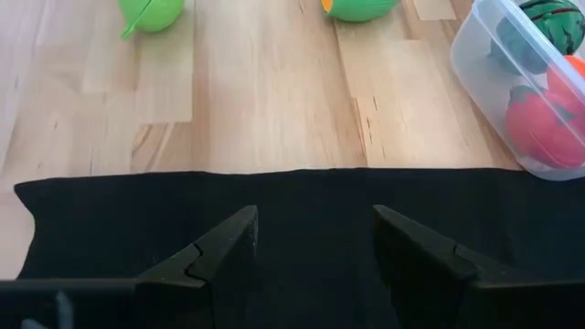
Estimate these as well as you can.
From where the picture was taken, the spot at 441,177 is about 9.3 inches away.
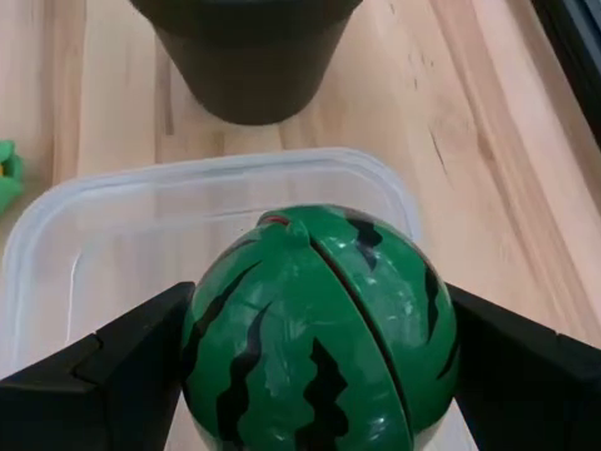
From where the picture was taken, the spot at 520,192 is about 9.0 inches away.
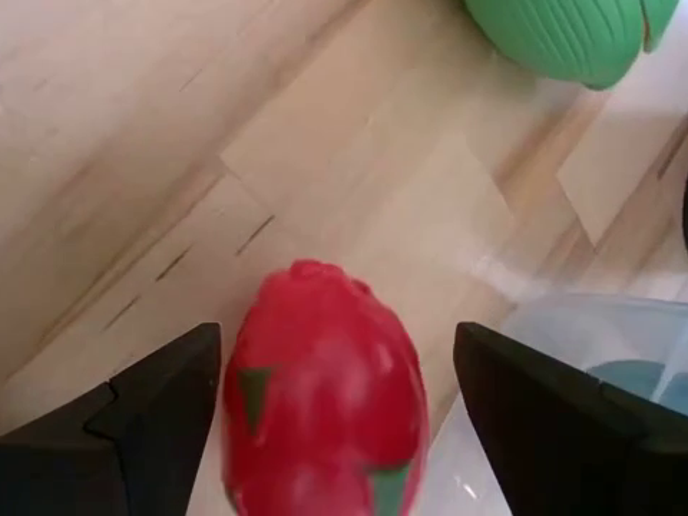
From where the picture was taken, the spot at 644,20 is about 5.5 inches away.
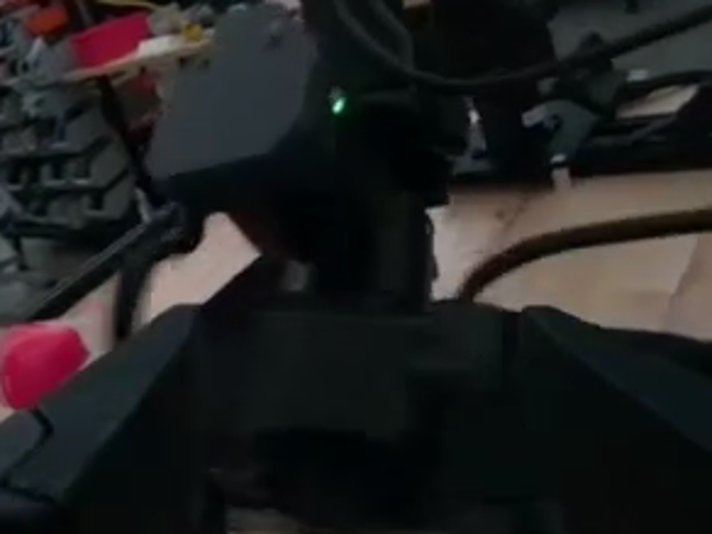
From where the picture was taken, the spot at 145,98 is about 139.1 inches away.
